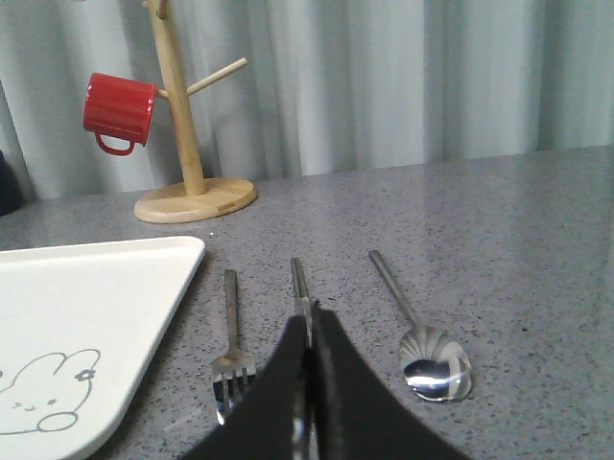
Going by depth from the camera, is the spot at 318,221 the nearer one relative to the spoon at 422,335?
Nope
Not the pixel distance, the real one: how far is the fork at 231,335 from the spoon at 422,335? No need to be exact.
Around 0.12 metres, point to point.
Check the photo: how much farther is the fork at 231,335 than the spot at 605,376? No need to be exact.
I'd say 0.06 metres.
